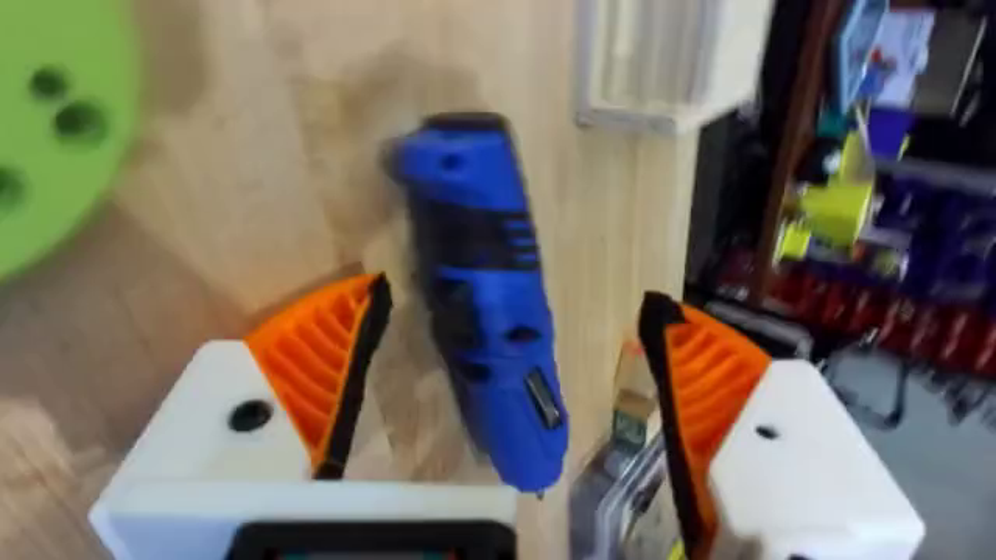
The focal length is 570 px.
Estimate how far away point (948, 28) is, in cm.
129.2
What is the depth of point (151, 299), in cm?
15.1
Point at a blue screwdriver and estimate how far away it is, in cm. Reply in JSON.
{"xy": [473, 280], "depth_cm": 21.1}
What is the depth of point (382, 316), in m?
0.20
